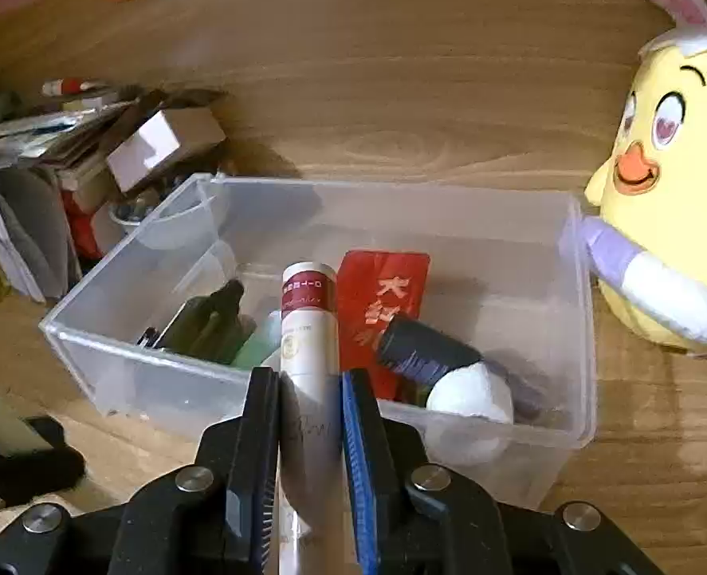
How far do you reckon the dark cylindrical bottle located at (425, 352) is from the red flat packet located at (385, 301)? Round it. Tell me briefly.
I get 6 centimetres.

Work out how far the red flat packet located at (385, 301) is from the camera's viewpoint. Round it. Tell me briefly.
About 27 centimetres.

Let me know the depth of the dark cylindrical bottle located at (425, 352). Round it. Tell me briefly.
Depth: 22 centimetres.

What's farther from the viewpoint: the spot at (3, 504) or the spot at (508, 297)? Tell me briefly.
The spot at (508, 297) is the farther one.

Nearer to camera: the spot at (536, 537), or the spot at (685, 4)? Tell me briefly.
the spot at (536, 537)

